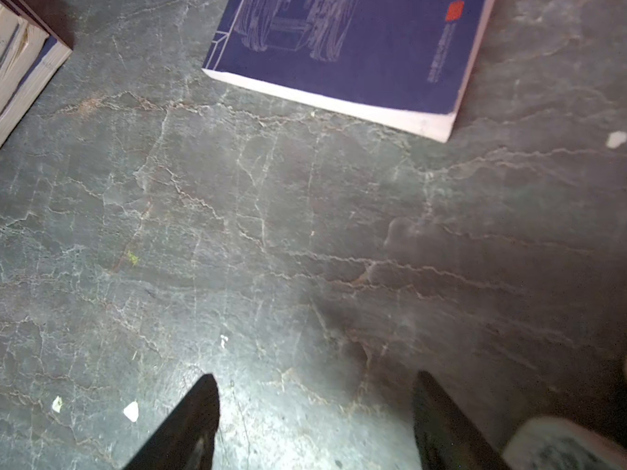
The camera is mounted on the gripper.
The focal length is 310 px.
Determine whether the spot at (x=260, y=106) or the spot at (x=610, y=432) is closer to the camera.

The spot at (x=610, y=432)

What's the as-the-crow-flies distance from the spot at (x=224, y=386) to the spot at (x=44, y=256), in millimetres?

138 mm

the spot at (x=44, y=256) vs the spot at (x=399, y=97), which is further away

The spot at (x=44, y=256)

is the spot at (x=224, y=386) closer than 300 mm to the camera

Yes

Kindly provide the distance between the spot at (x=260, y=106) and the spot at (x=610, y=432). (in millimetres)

192 mm

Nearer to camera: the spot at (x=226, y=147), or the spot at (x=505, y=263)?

The spot at (x=505, y=263)

